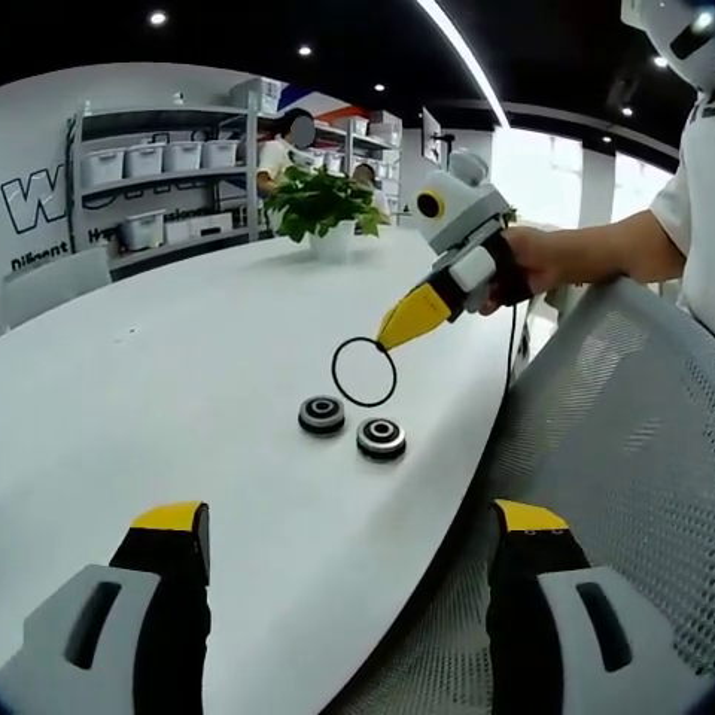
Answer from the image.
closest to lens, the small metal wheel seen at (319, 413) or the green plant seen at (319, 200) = small metal wheel
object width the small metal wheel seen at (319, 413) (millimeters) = 40
